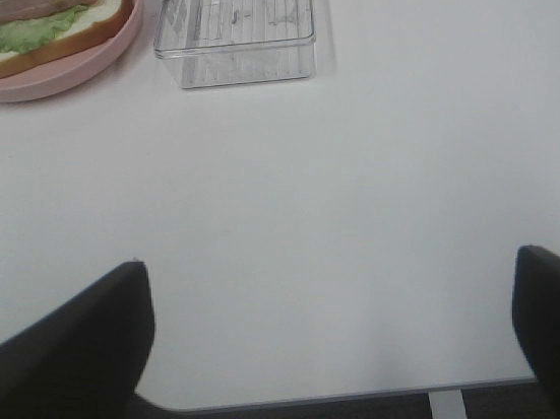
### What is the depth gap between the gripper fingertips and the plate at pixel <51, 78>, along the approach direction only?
328 mm

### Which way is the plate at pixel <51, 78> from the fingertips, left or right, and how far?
left by 223 mm

